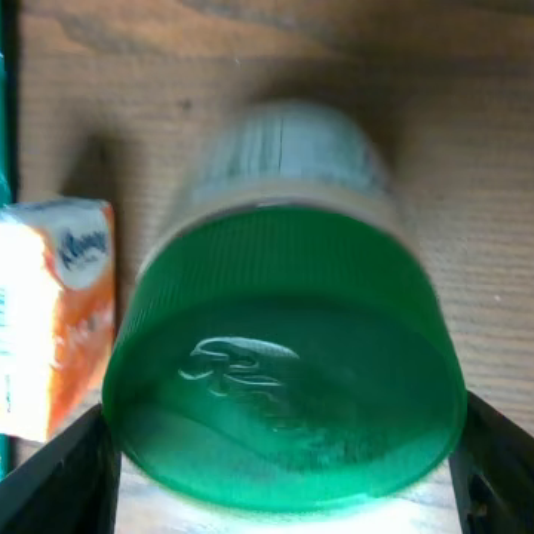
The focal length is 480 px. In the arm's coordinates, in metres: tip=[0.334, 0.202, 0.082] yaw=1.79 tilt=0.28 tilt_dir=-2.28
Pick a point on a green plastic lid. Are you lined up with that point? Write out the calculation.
Green plastic lid: at (285, 373)
Going straight down, the gripper lands at: (271, 441)
Offset right in the picture ≈ 0.004 m
Offset up in the picture ≈ 0.019 m
Picture right, in the arm's axes = (cos(yaw), sin(yaw)) = (cos(1.79), sin(1.79)) = (-0.217, 0.976)
Picture up, in the arm's axes = (-sin(yaw), cos(yaw)) = (-0.976, -0.217)
Move = offset right × picture right + offset up × picture up = 0.004 × (-0.217, 0.976) + 0.019 × (-0.976, -0.217) = (-0.019, 0.000) m
New position = tip + move = (0.334, 0.202) + (-0.019, 0.000) = (0.315, 0.202) m
Distance to move = √((-0.019)² + 0.000²) = 0.019 m
Lined up (within 0.02 m)? 0.019 < 0.02, so yes
